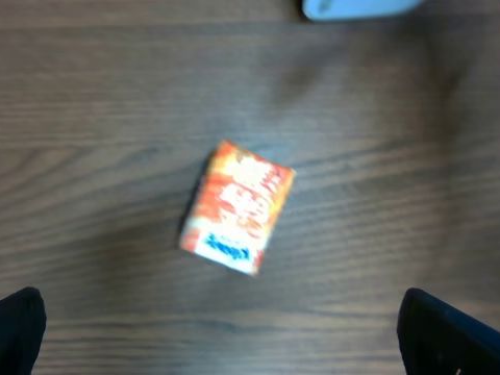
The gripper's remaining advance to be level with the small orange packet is 0.124 meters.
